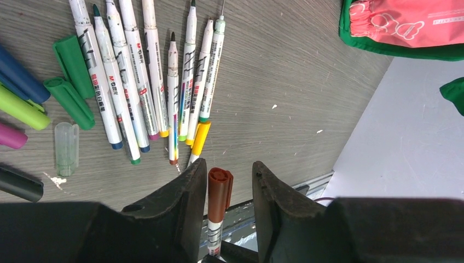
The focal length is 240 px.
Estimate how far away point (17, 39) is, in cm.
13.6
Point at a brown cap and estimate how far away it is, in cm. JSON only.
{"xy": [219, 176], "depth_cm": 12.9}
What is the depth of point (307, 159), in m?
0.582
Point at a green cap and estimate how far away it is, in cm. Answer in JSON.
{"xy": [67, 49], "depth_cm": 14.5}
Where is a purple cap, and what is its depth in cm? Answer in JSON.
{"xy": [13, 139], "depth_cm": 14.8}
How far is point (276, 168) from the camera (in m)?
0.479
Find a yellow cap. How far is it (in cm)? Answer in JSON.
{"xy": [203, 125], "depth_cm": 26.1}
